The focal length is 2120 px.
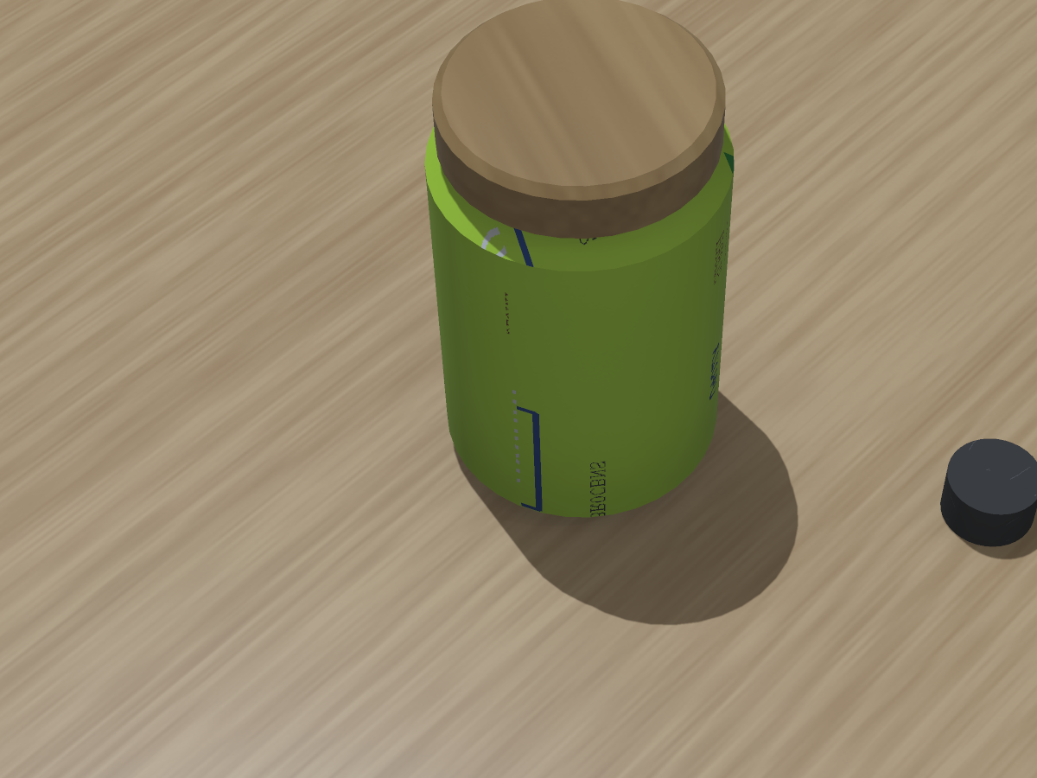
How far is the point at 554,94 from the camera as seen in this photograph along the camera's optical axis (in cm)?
43.5

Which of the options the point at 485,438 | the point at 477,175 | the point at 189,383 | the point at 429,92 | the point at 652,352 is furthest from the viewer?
the point at 429,92

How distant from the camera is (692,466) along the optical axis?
0.504m

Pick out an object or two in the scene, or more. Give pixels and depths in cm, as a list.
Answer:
- jar [580,251]: 43.1 cm

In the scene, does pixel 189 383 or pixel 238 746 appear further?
pixel 189 383

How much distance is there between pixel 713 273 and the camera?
1.497ft

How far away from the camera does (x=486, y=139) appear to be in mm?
428

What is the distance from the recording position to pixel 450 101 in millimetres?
435

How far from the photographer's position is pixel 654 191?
0.423 meters

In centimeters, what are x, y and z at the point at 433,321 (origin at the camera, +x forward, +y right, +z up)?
(54.6, -2.2, 1.7)

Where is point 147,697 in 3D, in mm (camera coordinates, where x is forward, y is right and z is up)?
(478, -84, -69)

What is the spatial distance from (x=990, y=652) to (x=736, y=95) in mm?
189

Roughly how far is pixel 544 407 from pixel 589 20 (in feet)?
0.278

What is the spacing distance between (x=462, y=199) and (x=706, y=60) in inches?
2.29

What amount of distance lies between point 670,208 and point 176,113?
0.702ft

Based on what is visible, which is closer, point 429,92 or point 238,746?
point 238,746

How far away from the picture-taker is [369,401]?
1.738ft

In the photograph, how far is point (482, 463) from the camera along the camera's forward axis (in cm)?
49.9
